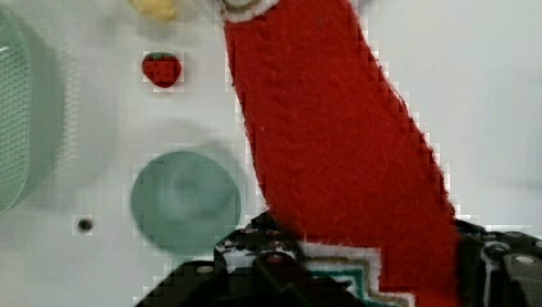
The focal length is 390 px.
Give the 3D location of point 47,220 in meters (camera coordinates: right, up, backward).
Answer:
(-0.267, -0.083, -0.462)

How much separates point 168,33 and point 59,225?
0.851ft

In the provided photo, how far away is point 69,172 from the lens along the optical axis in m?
0.464

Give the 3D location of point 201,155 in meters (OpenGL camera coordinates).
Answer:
(-0.091, -0.007, -0.471)

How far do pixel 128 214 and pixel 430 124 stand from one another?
373 mm

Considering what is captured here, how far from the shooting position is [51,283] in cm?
46.1

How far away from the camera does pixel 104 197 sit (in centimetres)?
46.5

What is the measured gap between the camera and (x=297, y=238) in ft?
0.415

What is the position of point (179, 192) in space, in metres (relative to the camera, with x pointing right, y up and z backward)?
(-0.116, -0.051, -0.470)

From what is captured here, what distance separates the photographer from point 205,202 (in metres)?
0.470

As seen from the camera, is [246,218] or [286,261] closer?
[286,261]

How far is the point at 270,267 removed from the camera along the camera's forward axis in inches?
4.08

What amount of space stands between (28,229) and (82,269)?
0.255 ft

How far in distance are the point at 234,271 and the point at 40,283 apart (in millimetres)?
458

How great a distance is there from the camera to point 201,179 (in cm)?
47.0

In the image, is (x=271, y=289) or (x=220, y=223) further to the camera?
(x=220, y=223)

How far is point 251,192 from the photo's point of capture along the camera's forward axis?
47.0 cm

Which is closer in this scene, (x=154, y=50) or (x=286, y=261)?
(x=286, y=261)

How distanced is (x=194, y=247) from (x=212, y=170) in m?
0.092

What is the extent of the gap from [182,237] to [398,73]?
322mm

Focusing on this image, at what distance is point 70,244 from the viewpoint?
46.3 cm
